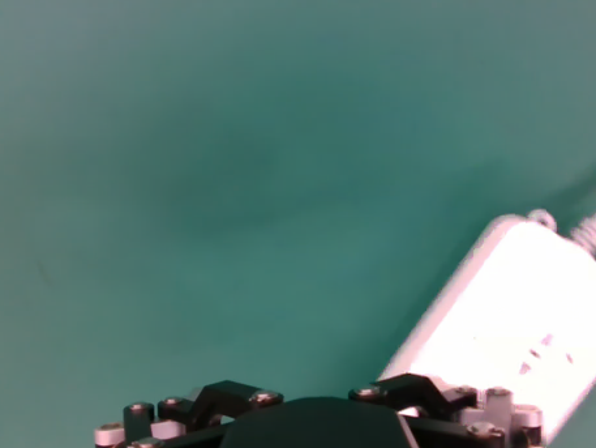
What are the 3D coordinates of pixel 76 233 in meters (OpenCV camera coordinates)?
(-0.101, 0.004, 0.274)

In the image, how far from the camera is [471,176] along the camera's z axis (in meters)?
0.274

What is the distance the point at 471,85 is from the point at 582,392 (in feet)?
0.482

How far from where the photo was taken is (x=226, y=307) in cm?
27.9

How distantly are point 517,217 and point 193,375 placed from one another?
0.168m

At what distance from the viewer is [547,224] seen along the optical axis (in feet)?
0.898

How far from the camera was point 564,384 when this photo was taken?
257 mm

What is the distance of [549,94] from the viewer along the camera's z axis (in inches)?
10.66

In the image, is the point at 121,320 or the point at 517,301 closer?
the point at 517,301

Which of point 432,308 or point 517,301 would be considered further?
point 432,308

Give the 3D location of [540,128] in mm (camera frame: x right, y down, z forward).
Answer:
(113, -45, 272)

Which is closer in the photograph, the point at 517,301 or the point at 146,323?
the point at 517,301

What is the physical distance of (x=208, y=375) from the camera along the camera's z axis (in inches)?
11.12

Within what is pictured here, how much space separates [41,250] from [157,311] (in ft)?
0.193

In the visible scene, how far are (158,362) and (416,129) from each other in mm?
163

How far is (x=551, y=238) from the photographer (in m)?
0.251

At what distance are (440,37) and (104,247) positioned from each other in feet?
0.593

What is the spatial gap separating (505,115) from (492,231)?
0.055m

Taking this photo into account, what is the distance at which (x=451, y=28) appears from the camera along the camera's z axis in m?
0.267

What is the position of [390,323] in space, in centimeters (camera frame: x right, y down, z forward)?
(4.5, 4.8, 28.1)

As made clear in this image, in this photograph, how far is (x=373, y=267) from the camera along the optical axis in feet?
0.913
